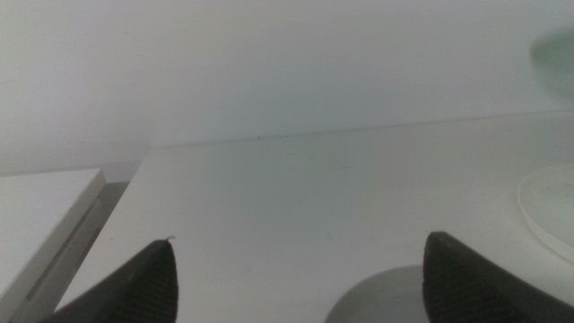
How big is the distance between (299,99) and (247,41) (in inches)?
4.52

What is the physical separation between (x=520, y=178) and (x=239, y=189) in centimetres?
33.8

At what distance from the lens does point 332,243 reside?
16.01 inches

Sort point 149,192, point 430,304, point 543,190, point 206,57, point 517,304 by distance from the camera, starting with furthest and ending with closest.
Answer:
point 206,57 → point 149,192 → point 543,190 → point 430,304 → point 517,304

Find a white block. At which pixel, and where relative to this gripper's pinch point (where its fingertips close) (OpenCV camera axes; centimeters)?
(45, 223), offset (-28.8, 4.2, 36.1)

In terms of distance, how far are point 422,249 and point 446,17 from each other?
35.6 cm

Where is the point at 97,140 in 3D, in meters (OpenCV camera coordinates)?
(-0.300, -0.034, 0.647)

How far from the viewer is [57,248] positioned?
46.6 centimetres

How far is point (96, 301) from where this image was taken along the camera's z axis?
8.3cm

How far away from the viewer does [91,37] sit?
1.868 ft

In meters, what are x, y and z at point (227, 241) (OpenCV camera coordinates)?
(-0.062, 0.084, 0.424)

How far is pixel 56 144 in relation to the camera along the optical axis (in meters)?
0.646

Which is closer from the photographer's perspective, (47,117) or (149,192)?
(149,192)

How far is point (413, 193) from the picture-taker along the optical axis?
18.71 inches

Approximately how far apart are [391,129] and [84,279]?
0.466 m

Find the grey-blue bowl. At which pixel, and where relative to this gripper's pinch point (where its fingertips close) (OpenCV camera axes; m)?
(386, 301), offset (0.078, 0.084, 0.218)

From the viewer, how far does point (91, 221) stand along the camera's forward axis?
1.805 ft

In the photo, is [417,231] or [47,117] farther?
[47,117]

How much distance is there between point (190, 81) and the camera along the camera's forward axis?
0.604 m
